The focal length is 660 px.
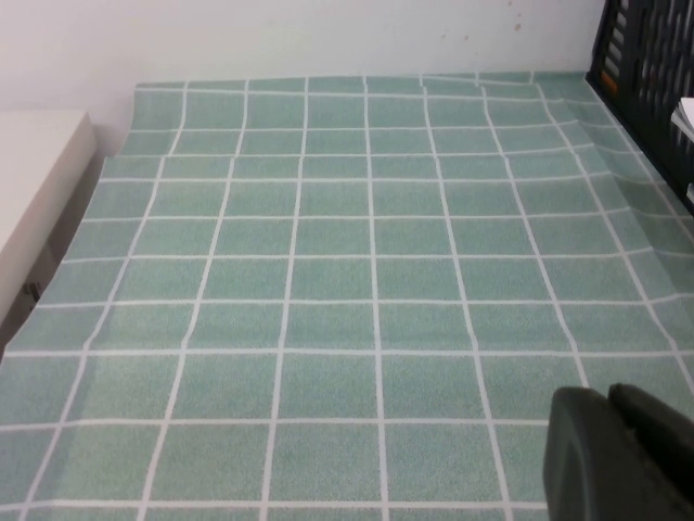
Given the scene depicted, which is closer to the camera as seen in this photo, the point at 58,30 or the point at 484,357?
the point at 484,357

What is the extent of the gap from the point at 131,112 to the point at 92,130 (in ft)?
0.144

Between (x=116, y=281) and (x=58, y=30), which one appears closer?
(x=116, y=281)

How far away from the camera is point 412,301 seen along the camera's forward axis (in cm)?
36.6

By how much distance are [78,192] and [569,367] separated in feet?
1.297

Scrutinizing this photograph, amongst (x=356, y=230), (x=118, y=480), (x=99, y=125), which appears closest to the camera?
(x=118, y=480)

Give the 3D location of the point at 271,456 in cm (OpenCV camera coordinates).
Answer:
(-3.4, 8.3, 29.1)

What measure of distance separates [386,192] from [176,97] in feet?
0.711

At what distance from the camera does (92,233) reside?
420 mm

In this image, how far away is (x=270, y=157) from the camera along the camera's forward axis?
0.488m

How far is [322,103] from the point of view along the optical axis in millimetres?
547

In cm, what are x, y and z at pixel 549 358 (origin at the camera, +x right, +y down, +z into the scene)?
(10.0, 4.6, 33.1)

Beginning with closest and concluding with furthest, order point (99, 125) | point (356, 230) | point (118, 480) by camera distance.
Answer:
point (118, 480), point (356, 230), point (99, 125)

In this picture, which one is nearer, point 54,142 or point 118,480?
point 118,480

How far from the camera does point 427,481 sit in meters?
0.280

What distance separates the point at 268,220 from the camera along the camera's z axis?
427 mm

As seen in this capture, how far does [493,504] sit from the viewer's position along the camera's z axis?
271mm

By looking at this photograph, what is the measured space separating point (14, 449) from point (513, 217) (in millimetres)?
306

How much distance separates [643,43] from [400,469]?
1.238 ft

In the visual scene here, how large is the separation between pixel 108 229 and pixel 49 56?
0.209 metres

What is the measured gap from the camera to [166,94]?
1.809 ft

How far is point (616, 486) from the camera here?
81mm

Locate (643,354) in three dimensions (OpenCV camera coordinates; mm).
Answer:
(147, 43, 332)
